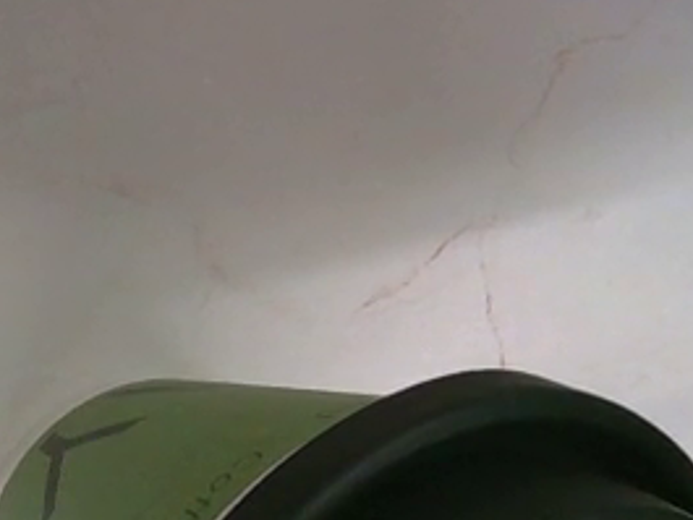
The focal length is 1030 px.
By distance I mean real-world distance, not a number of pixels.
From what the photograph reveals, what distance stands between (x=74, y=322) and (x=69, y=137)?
0.115 ft

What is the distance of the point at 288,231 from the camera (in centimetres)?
22.0

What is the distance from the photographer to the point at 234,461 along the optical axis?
0.120m

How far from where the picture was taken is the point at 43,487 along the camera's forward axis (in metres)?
0.158

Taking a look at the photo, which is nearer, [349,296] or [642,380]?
[349,296]

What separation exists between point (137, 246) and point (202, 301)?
0.018 m

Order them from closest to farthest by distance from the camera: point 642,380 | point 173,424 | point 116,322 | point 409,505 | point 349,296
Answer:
point 409,505, point 173,424, point 116,322, point 349,296, point 642,380

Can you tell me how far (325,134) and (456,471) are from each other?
0.426 ft

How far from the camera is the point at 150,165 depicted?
0.661ft

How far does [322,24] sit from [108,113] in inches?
2.07

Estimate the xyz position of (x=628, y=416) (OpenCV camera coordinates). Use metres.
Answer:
(0.032, 0.018, 0.118)

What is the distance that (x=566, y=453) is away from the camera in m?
0.113

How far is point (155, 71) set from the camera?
20.2 cm

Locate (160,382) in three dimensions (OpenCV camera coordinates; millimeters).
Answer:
(-36, 24, 195)

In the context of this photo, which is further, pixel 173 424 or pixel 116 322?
pixel 116 322

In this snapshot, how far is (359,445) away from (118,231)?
0.356 ft

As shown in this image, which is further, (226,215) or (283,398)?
(226,215)

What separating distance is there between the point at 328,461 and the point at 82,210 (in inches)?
4.27

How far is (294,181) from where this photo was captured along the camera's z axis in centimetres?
22.0

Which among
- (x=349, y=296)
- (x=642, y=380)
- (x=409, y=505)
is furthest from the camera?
(x=642, y=380)

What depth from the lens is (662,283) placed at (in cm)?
28.5

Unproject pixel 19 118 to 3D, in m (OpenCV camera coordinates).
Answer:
(-0.060, -0.026, 0.187)

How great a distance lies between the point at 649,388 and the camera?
0.284 metres
